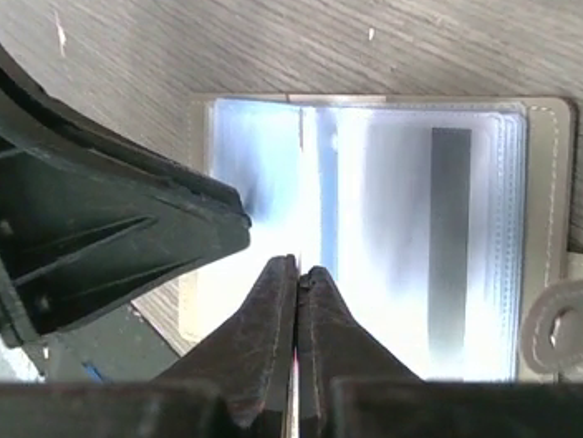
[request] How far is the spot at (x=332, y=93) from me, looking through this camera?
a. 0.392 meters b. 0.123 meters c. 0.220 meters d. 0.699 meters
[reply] c. 0.220 meters
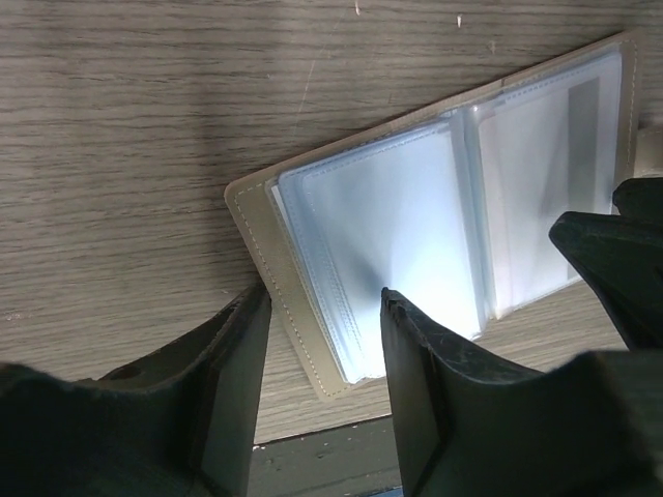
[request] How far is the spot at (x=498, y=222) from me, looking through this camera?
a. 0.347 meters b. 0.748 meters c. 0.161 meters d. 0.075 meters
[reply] c. 0.161 meters
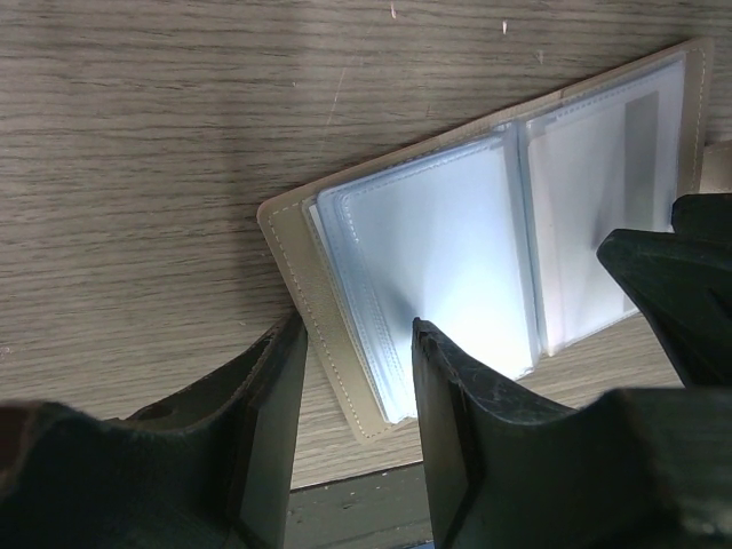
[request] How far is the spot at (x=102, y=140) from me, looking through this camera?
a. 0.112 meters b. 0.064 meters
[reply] a. 0.112 meters
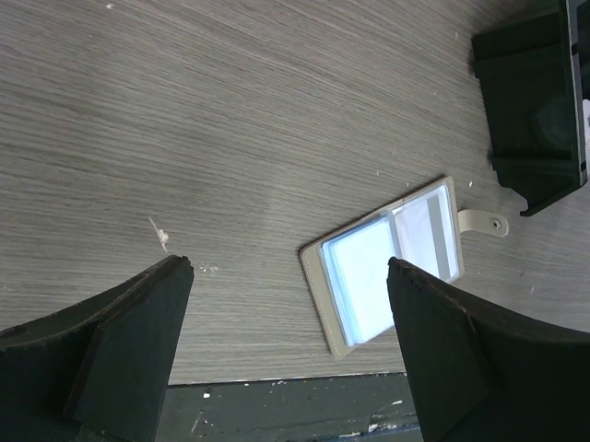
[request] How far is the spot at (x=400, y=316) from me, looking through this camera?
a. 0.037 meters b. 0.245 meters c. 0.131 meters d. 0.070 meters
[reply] c. 0.131 meters
